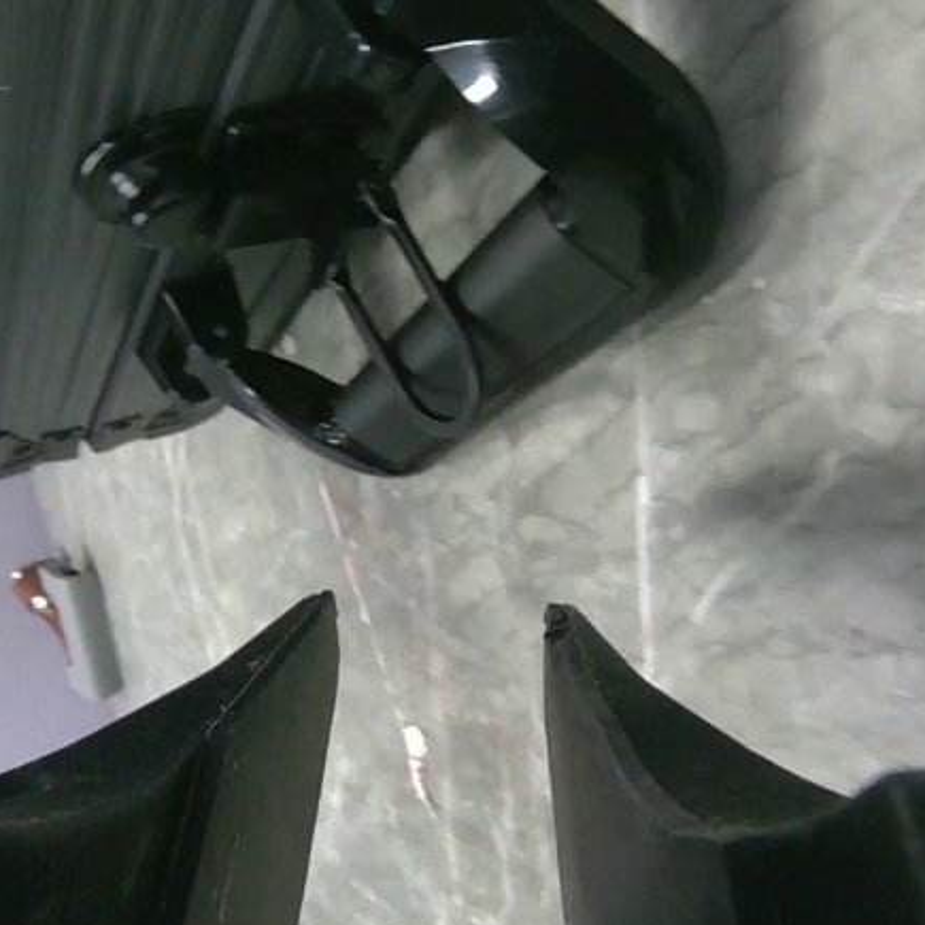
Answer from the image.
What forward distance along the approach axis separates the fingertips from the black briefcase near (101, 169) in cm? Leave out the unit. Answer: 5.4
Relative to the hand, does the black briefcase near (101, 169) fall on the left or right? Answer: left
